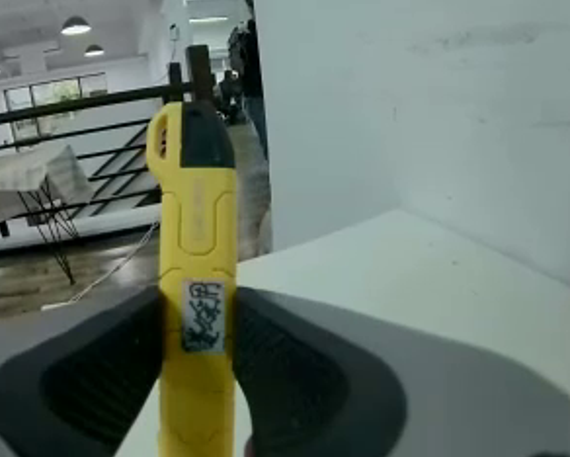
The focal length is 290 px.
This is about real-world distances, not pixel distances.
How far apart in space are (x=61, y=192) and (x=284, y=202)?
3.918ft

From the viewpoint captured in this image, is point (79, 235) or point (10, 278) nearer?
point (10, 278)

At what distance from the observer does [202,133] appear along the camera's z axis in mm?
99

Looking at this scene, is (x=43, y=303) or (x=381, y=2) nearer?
(x=381, y=2)

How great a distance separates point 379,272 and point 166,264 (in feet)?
1.208

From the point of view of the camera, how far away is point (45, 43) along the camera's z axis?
3.396 m

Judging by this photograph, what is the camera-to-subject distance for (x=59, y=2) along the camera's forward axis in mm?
3062

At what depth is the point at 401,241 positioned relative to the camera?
1.587ft

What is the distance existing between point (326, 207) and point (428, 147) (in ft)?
1.155

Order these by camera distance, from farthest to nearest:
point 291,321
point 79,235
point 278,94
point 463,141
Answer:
point 79,235, point 278,94, point 463,141, point 291,321

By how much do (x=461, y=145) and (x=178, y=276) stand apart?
18.47 inches

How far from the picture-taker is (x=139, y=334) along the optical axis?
9.0 centimetres

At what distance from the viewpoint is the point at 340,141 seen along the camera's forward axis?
672 millimetres

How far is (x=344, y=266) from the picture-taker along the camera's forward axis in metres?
0.441

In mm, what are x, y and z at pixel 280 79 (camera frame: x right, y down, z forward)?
(2, -431, 800)

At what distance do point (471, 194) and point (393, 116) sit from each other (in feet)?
0.627

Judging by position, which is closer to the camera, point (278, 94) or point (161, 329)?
point (161, 329)

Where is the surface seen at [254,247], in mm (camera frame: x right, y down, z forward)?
(-191, 123, 1957)

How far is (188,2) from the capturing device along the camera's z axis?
357.0 cm

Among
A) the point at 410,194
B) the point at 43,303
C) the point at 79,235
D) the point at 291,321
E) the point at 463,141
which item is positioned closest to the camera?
the point at 291,321

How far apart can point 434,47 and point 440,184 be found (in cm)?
21.5

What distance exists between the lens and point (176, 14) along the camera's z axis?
347.2cm

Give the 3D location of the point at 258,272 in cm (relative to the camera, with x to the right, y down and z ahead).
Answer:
(-3.6, 6.3, 43.5)
